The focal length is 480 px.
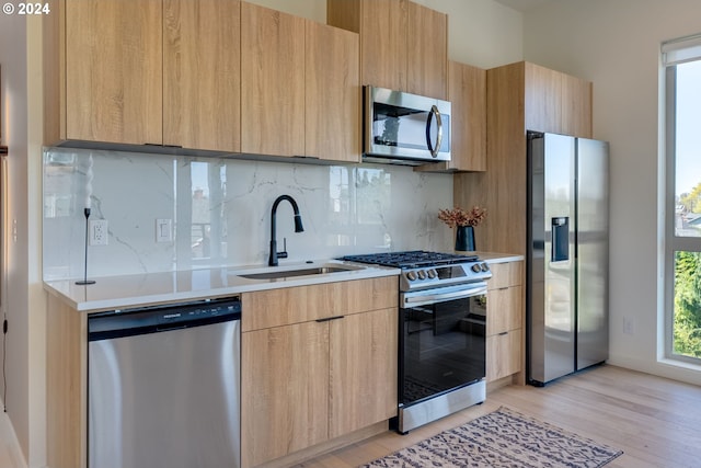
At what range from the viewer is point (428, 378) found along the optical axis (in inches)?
110

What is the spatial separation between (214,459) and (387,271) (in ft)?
4.01

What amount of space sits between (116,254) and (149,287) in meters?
0.50

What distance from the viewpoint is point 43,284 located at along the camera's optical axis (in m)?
2.14

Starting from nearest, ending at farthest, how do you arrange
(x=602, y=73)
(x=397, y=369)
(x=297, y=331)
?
(x=297, y=331)
(x=397, y=369)
(x=602, y=73)

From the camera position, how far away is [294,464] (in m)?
2.35

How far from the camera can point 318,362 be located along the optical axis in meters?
2.33

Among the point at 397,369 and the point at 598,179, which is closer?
the point at 397,369

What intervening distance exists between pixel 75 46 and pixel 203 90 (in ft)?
1.73

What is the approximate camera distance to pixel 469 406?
3.04 m

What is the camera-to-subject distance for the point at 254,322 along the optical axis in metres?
2.10

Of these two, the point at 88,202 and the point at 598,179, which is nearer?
the point at 88,202

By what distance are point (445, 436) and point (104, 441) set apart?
5.62ft

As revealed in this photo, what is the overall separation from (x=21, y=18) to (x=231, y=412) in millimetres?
2049

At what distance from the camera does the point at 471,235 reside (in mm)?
3592

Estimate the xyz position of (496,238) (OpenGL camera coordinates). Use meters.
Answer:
(1.11, -0.03, -3.66)

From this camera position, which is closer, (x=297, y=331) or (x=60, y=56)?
(x=60, y=56)

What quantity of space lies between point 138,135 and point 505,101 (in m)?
2.61

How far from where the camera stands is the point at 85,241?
226 centimetres

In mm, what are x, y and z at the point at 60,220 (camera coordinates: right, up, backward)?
(-1332, 60, -2211)

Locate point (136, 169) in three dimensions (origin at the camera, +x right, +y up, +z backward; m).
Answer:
(-1.07, 0.32, -2.40)

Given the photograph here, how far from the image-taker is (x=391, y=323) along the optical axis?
8.66 ft

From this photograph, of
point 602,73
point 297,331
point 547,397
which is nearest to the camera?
point 297,331
